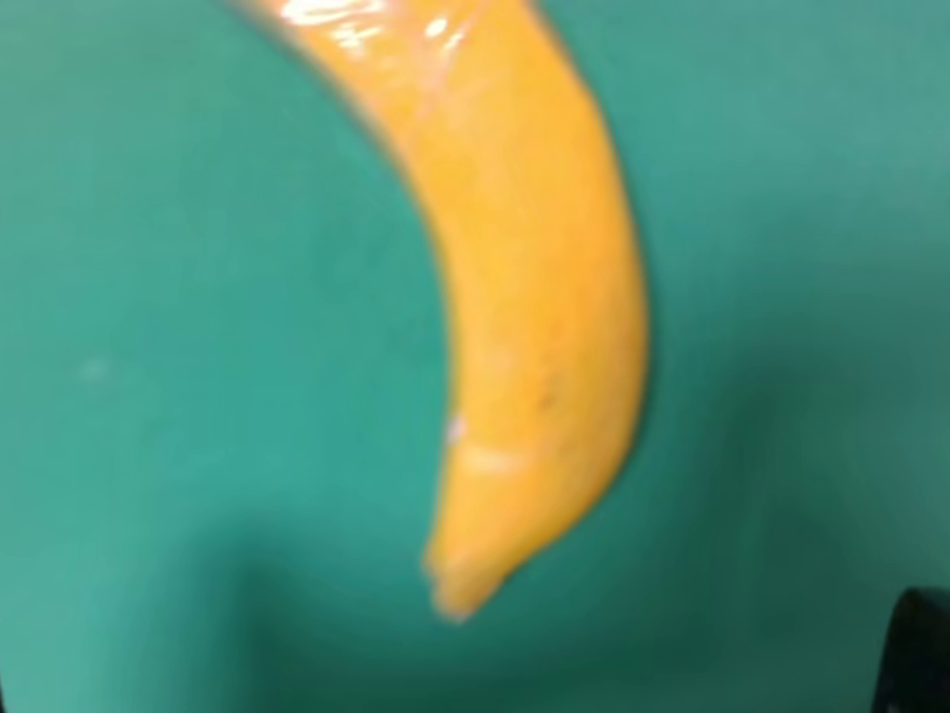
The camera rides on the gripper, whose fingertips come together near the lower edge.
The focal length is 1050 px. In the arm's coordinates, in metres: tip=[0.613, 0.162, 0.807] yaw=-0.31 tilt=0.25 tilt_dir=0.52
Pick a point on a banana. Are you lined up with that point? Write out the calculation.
Banana: pixel (468, 91)
Where the gripper would land: (352, 511)
Gap right in the image ≈ 0.016 m
Gap up in the image ≈ 0.070 m
Image right, in the arm's axes = (cos(yaw), sin(yaw)) = (cos(-0.31), sin(-0.31)) = (0.952, -0.305)
Image up, in the arm's axes = (-sin(yaw), cos(yaw)) = (0.305, 0.952)
Move = gap right * image right + gap up * image up = 0.016 * (0.952, -0.305) + 0.070 * (0.305, 0.952) = (0.037, 0.062) m
Target = tip + move = (0.613, 0.162) + (0.037, 0.062) = (0.650, 0.224) m
Distance to move = sqrt(0.037^2 + 0.062^2) = 0.072 m
Lined up (within 0.02 m)? 0.072 >= 0.02, so no
